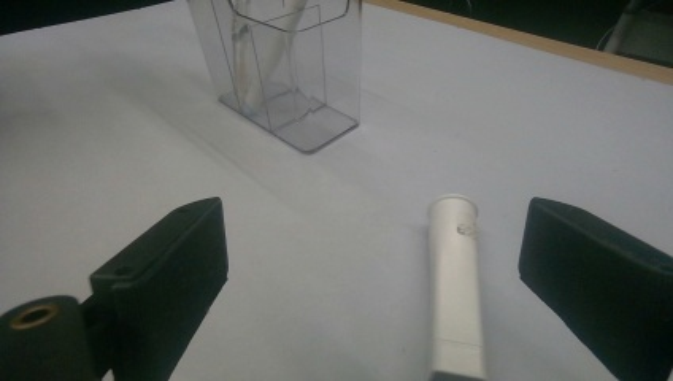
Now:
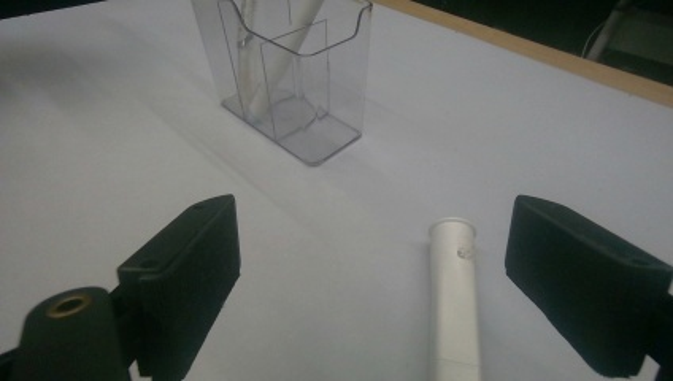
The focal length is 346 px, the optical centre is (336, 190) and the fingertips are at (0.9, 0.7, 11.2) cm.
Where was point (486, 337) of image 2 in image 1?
[491, 320]
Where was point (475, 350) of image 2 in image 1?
[477, 329]
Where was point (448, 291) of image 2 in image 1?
[447, 268]
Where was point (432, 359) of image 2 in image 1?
[430, 342]
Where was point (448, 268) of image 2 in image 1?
[447, 245]
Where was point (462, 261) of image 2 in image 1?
[462, 237]
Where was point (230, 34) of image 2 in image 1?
[225, 27]
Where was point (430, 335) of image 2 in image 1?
[429, 318]
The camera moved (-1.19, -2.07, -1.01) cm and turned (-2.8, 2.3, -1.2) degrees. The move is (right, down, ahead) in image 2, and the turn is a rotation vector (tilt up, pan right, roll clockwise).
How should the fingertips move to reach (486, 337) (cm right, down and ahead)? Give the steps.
In image 1: (491, 320)
Lens distortion: small
With the camera's turn undone = (491, 320) rotated by (2.8, -2.3, 1.2) degrees = (470, 302)
Parallax in y = 302 − 337 = -35 px
Pixels from centre = 302 − 190 = 112 px
Depth = (focal length × move down − pixels from centre × move ahead) ÷ parallax = (346 × (-2.07) − 112 × (-1.01)) ÷ (-35) = (-716.22 − (-113.12)) ÷ (-35) = -603.1 ÷ (-35) = 17.2 cm
Right of the camera = (x − centre x) × depth ÷ focal length = (486 − 336) × 17.2 ÷ 346 = 7.5 cm
Down from the camera = (y − centre y) × depth ÷ focal length = (337 − 190) × 17.2 ÷ 346 = 7.3 cm
From the fingertips = (right, down, depth) − fingertips = (7.5, 7.3, 17.2) − (0.9, 0.7, 11.2) = (6.6, 6.6, 6.0) cm
Would closing now pinch that exact spot? no
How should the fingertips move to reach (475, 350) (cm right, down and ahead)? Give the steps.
In image 1: (477, 329)
Lens distortion: small
With the camera's turn undone = (477, 329) rotated by (2.8, -2.3, 1.2) degrees = (456, 310)
Parallax in y = 310 − 350 = -40 px
Pixels from centre = 310 − 190 = 120 px
Depth = (focal length × move down − pixels from centre × move ahead) ÷ parallax = (346 × (-2.07) − 120 × (-1.01)) ÷ (-40) = (-716.22 − (-121.2)) ÷ (-40) = -595.02 ÷ (-40) = 14.9 cm
Right of the camera = (x − centre x) × depth ÷ focal length = (475 − 336) × 14.9 ÷ 346 = 6.0 cm
Down from the camera = (y − centre y) × depth ÷ focal length = (350 − 190) × 14.9 ÷ 346 = 6.9 cm
From the fingertips = (right, down, depth) − fingertips = (6.0, 6.9, 14.9) − (0.9, 0.7, 11.2) = (5.1, 6.2, 3.7) cm
Would closing now pinch that exact spot? no
